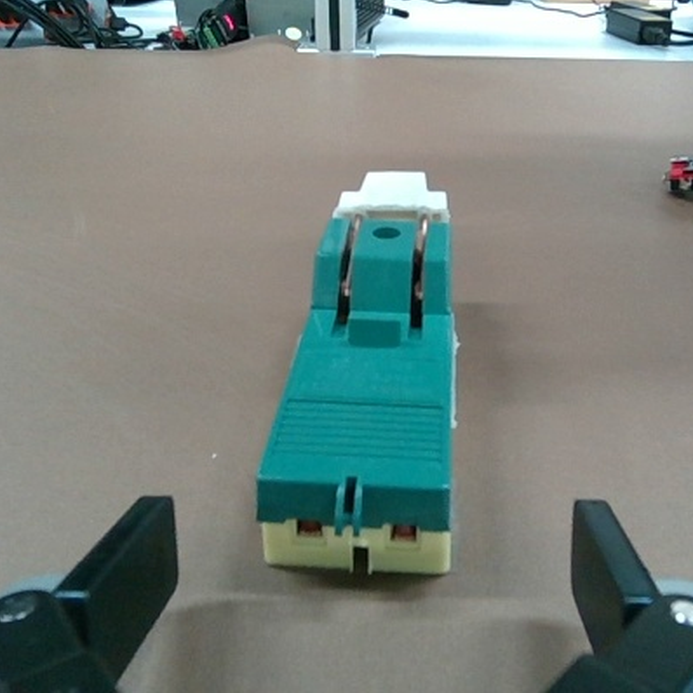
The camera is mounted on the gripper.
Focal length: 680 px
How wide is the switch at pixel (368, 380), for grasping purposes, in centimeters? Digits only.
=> 4.3
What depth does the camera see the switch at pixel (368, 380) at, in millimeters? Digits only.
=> 174
